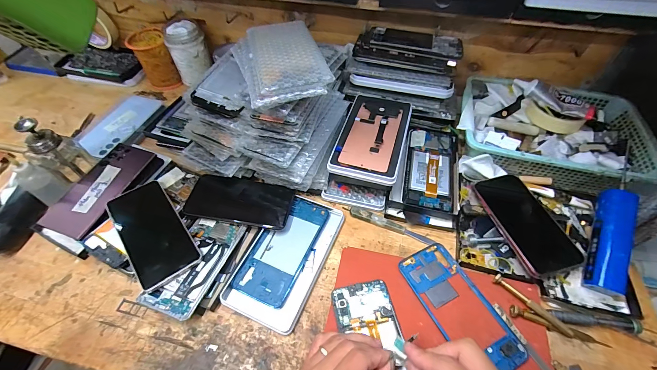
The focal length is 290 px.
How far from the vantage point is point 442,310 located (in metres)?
0.36

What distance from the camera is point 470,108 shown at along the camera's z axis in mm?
471

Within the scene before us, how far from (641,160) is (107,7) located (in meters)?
0.96

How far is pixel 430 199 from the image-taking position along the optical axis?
0.43 m

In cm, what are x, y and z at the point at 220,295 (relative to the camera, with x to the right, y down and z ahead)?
(-13.6, 13.9, 36.5)

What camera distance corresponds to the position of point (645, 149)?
0.42 metres

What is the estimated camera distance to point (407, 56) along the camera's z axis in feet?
1.51

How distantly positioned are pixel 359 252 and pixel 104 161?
0.42 meters

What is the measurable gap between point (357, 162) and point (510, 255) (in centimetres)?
24.5

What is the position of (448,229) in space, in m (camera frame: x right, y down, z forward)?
(0.176, 0.065, 0.426)

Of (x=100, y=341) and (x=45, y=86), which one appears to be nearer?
(x=100, y=341)

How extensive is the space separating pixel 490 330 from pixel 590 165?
269 millimetres

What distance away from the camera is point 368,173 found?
40.4 cm

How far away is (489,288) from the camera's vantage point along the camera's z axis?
37.0cm

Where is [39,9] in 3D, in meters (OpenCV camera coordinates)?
(-0.227, -0.138, 0.227)

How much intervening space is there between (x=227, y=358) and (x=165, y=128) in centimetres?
37.0

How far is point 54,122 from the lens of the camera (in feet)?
1.84

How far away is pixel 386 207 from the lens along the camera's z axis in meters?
0.45

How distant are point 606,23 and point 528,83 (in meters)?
0.11

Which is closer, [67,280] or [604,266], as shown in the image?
[604,266]

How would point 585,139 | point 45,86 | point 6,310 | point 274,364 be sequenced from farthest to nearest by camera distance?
point 45,86 > point 585,139 > point 6,310 > point 274,364

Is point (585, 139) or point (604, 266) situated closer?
point (604, 266)

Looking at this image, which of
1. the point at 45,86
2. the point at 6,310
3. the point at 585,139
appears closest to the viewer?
the point at 6,310
